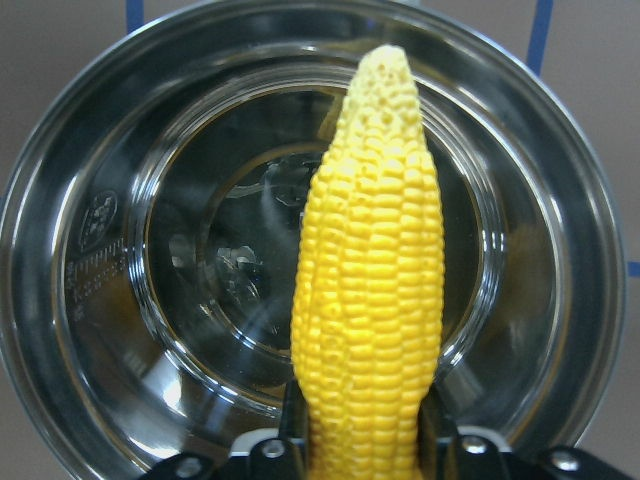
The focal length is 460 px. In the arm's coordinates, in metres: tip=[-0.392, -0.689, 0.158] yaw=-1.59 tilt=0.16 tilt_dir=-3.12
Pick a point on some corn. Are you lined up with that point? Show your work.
Corn: at (370, 277)
Where the gripper would land: (358, 407)
Offset right in the picture ≈ 0.001 m
Offset up in the picture ≈ 0.055 m
Picture right, in the arm's axes = (cos(yaw), sin(yaw)) = (cos(-1.59), sin(-1.59)) = (-0.019, -1.000)
Picture up, in the arm's axes = (-sin(yaw), cos(yaw)) = (1.000, -0.019)
Move = offset right × picture right + offset up × picture up = 0.001 × (-0.019, -1.000) + 0.055 × (1.000, -0.019) = (0.055, -0.002) m
New position = tip + move = (-0.392, -0.689) + (0.055, -0.002) = (-0.337, -0.691) m
Length of the move = √(0.055² + (-0.002)²) = 0.055 m
Lined up (within 0.02 m)? 0.055 ≥ 0.02, so no
